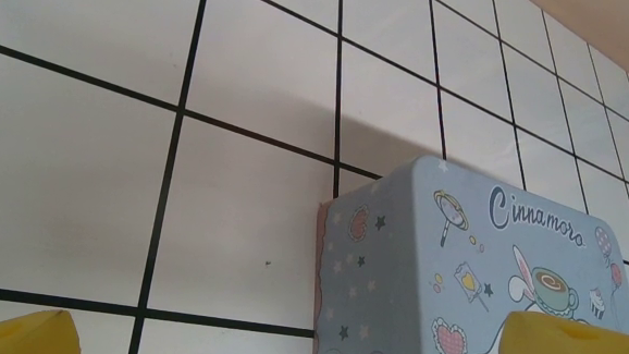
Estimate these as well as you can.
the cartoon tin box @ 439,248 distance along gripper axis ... 3.0 inches
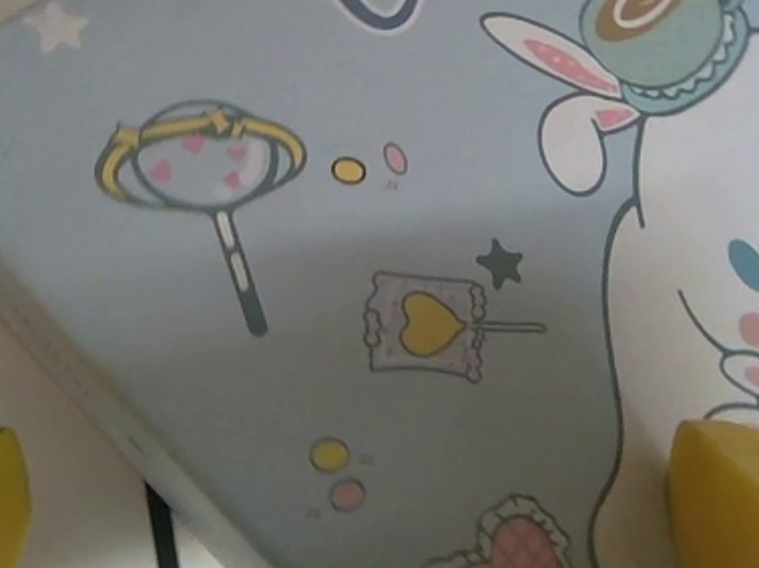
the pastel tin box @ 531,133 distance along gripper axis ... 1.0 inches
